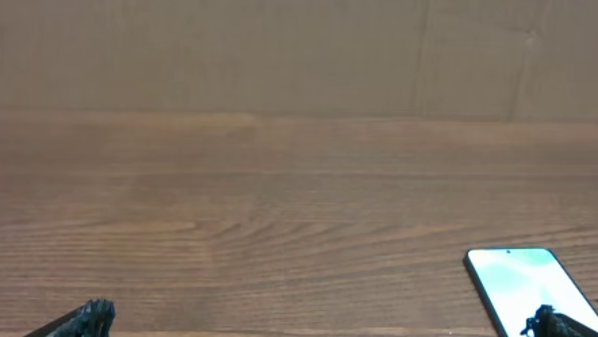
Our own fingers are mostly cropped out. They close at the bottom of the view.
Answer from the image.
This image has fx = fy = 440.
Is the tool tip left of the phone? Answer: yes
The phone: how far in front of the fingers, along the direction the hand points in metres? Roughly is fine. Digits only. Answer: 0.20
